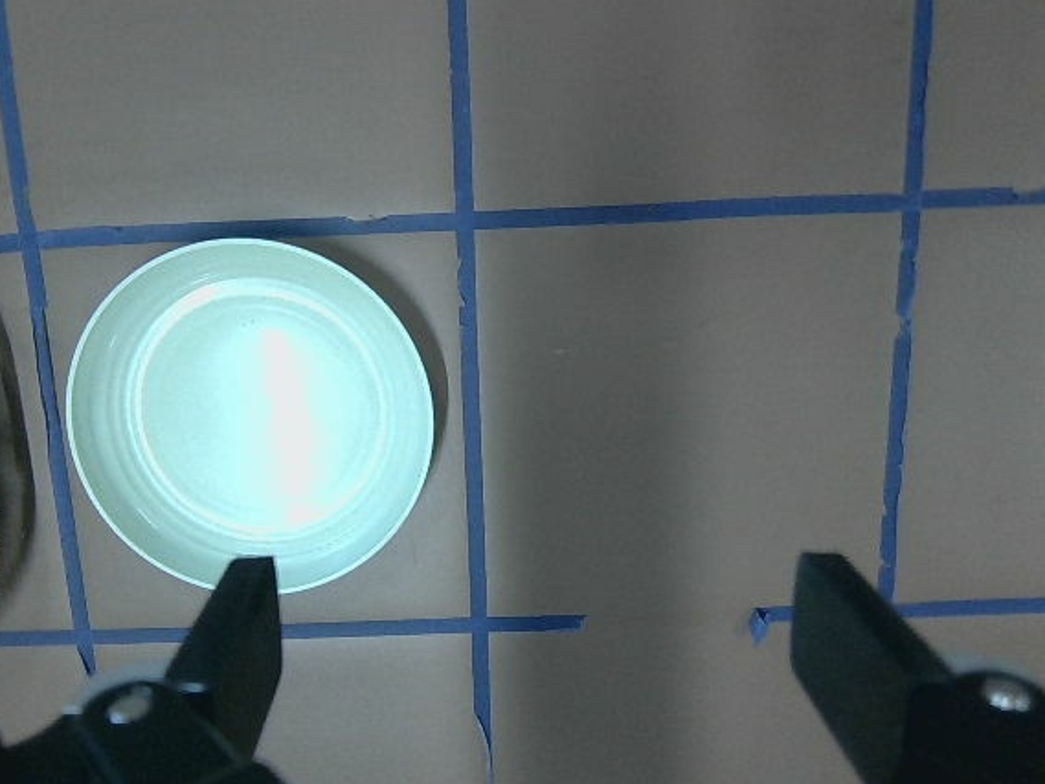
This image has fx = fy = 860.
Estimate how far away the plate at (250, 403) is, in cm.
46.4
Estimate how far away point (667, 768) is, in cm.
52.8
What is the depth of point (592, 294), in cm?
46.9
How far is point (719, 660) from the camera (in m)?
0.513
